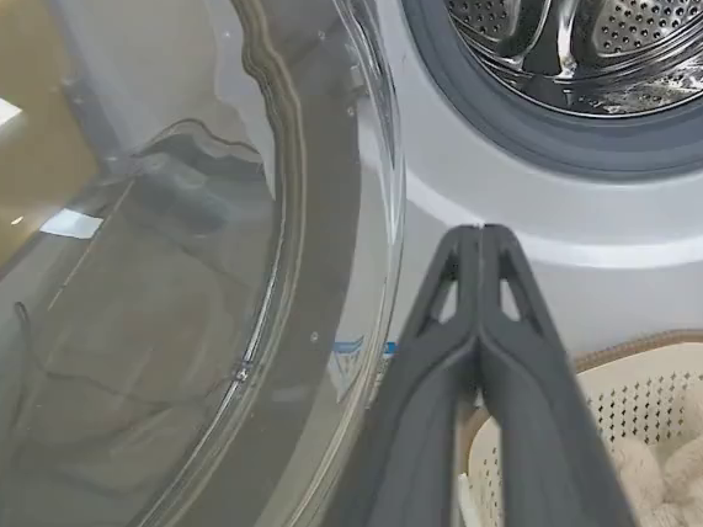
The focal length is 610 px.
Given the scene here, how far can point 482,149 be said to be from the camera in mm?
470

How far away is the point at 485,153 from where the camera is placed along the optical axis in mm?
471

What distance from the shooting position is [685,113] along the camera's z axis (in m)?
0.436

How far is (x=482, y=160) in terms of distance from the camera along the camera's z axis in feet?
1.563

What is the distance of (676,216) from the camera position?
1.526 feet

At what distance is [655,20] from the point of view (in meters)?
0.696

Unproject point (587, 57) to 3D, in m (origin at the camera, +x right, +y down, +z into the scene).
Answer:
(0.317, -0.281, 0.760)

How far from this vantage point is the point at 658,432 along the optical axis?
1.812 ft

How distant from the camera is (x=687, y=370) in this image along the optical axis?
0.533 meters

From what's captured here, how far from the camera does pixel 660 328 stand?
53.2cm

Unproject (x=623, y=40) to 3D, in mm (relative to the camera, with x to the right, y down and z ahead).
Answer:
(358, -299, 732)

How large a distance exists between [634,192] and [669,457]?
254mm

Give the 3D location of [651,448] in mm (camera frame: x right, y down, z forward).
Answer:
(284, 182, 547)

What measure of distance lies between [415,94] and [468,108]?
0.042 metres
